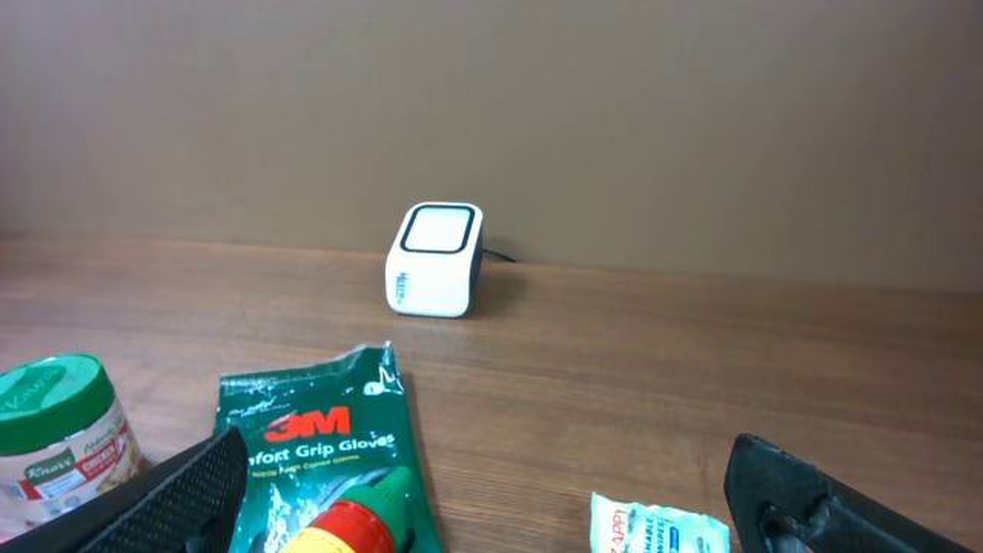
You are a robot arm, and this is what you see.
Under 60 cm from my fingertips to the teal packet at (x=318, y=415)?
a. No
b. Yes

b.

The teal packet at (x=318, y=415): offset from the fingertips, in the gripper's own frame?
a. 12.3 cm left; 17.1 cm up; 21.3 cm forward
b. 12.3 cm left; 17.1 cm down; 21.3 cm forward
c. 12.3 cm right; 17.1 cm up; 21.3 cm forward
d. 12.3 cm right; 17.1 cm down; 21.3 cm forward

b.

